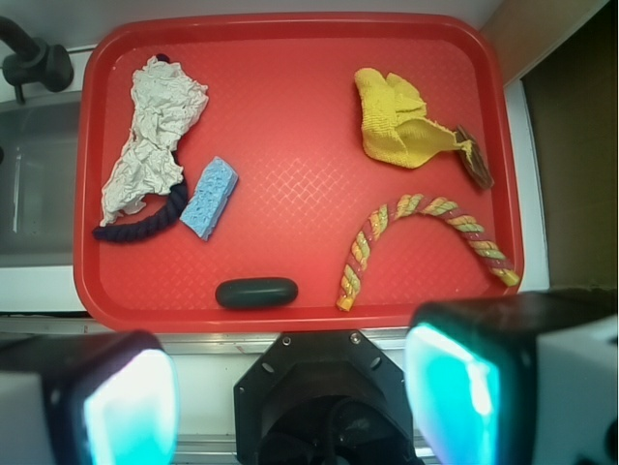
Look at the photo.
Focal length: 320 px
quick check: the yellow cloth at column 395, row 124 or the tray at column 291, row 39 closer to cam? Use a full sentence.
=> Of the yellow cloth at column 395, row 124 and the tray at column 291, row 39, the shallower in depth is the yellow cloth.
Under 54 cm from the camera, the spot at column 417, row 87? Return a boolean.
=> true
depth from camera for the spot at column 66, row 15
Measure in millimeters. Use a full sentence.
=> The camera sees the spot at column 66, row 15 at a depth of 288 mm.
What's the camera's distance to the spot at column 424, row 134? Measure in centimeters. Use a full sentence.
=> The depth of the spot at column 424, row 134 is 27.6 cm.
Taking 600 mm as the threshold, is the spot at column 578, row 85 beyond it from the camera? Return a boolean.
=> false
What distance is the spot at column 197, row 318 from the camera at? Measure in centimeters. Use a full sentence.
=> Measured from the camera, the spot at column 197, row 318 is 28.0 cm away.
